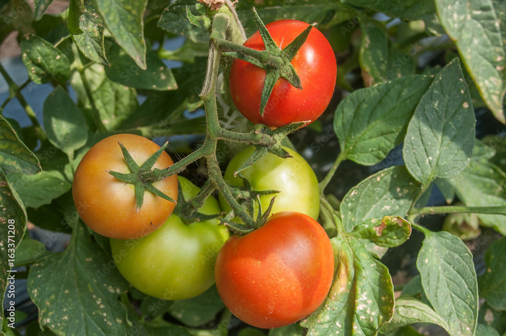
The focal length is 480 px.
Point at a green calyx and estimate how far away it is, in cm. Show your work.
Position in the image: (270, 58)
Endpoints: (220, 40), (301, 85)
Span in pixels = √((301 - 220)² + (85 - 40)²) = 93 px
True span ≈ 4.7 cm
Distance from the camera = focal length · true span / span in pixels = 480 · 4.7 / 93 = 24.3 cm
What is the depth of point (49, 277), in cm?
31.4
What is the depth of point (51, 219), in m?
0.372
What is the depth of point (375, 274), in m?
0.289
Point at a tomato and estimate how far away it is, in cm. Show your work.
Position in the image: (174, 254)
Endpoints: (131, 283), (220, 211)
Span in pixels = √((220 - 131)² + (283 - 211)²) = 114 px
True span ≈ 7.1 cm
Distance from the camera = focal length · true span / span in pixels = 480 · 7.1 / 114 = 29.9 cm
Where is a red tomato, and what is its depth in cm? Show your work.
Position in the image: (276, 271)
Endpoints: (225, 304), (327, 236)
Span in pixels = √((327 - 225)² + (304 - 236)²) = 123 px
True span ≈ 6.7 cm
Distance from the camera = focal length · true span / span in pixels = 480 · 6.7 / 123 = 26.1 cm
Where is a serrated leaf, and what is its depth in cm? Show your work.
Position in the image: (441, 128)
Endpoints: (427, 185), (457, 58)
Span in pixels = √((457 - 427)² + (185 - 58)²) = 130 px
True span ≈ 8.7 cm
Distance from the camera = focal length · true span / span in pixels = 480 · 8.7 / 130 = 32.1 cm
